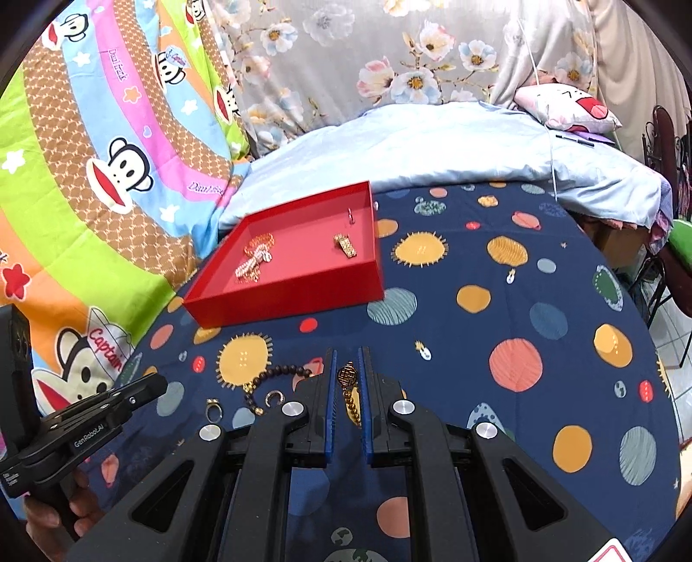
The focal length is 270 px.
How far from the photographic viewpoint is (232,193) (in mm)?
655

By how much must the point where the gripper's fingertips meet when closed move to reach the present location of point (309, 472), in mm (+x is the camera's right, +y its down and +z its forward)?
(-29, 94, 31)

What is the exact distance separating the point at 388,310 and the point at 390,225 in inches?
6.59

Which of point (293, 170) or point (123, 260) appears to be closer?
point (123, 260)

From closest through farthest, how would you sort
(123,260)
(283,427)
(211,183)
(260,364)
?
(283,427), (260,364), (123,260), (211,183)

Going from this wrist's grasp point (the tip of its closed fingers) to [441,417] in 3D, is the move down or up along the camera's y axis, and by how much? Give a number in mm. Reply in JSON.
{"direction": "down", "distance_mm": 53}

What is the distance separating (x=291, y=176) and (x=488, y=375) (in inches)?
24.64

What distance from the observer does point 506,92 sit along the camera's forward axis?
0.763 meters

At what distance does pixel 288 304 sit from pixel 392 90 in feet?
3.724

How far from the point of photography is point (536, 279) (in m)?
0.230

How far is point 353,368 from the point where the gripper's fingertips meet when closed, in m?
0.096

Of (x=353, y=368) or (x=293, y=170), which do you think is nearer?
(x=353, y=368)

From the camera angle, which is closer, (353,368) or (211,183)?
(353,368)

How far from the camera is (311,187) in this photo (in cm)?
51.9

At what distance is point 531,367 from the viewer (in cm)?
16.9

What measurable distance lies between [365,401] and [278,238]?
41.1 cm

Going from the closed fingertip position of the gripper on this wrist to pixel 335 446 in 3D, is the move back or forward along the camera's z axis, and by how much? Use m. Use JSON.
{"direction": "forward", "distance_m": 0.043}

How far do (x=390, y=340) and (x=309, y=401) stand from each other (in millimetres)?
159

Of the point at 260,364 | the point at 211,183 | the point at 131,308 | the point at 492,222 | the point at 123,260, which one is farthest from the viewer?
the point at 211,183

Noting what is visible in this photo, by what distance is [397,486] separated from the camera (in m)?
0.139

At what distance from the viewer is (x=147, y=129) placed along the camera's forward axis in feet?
1.613

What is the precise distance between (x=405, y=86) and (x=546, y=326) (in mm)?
1168

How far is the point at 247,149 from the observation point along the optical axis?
3.204ft

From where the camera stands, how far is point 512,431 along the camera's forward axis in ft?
0.458

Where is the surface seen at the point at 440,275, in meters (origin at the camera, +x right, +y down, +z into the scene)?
(0.100, -0.017, 0.274)

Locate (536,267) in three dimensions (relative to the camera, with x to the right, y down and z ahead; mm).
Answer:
(208, -26, 242)

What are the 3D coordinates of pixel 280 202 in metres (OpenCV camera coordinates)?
(-0.136, -0.180, 0.509)
